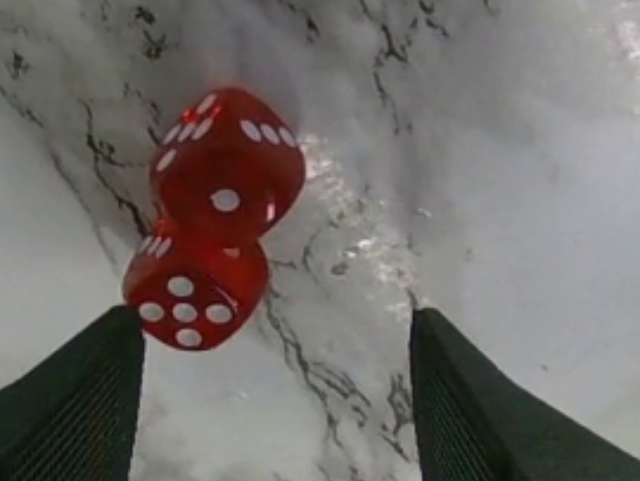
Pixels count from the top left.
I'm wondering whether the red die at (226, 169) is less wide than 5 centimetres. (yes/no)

Yes

